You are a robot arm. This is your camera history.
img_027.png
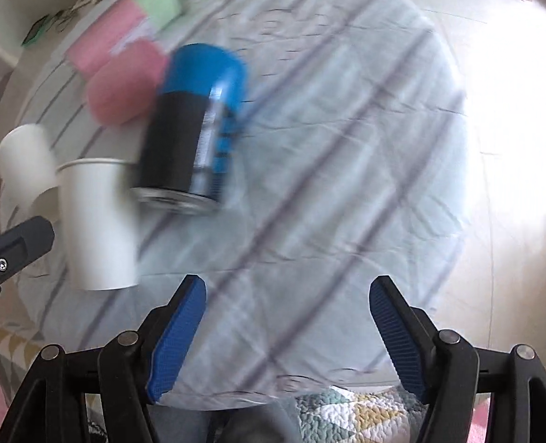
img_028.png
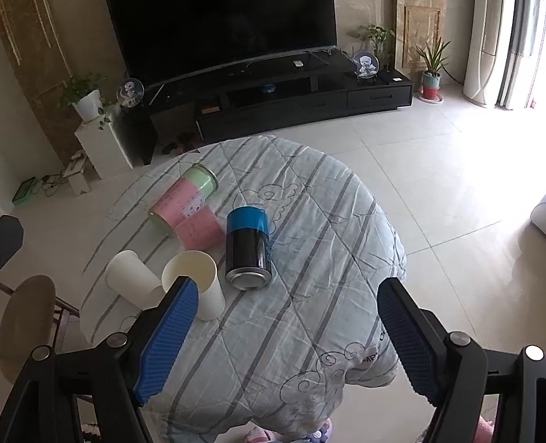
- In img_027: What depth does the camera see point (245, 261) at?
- Depth: 20.1 centimeters.
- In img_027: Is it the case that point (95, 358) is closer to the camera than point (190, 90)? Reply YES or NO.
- YES
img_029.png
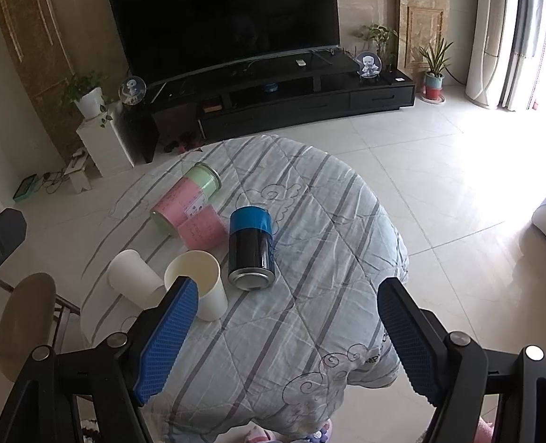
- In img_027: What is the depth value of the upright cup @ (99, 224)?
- Roughly 17.1 centimeters from the viewpoint.
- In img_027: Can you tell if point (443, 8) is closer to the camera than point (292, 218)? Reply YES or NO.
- NO
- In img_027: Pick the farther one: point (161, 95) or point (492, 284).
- I think point (492, 284).
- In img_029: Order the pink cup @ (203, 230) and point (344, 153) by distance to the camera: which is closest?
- It's the pink cup @ (203, 230).
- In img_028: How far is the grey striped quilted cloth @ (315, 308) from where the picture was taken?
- It's roughly 37.7 centimeters from the lens.
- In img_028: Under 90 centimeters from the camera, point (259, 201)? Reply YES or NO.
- YES
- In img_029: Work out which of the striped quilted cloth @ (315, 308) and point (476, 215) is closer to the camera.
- The nearer one is the striped quilted cloth @ (315, 308).
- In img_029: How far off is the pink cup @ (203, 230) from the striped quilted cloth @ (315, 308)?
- Somewhere around 20.2 centimeters.
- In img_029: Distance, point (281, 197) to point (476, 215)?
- Roughly 125.8 centimeters.
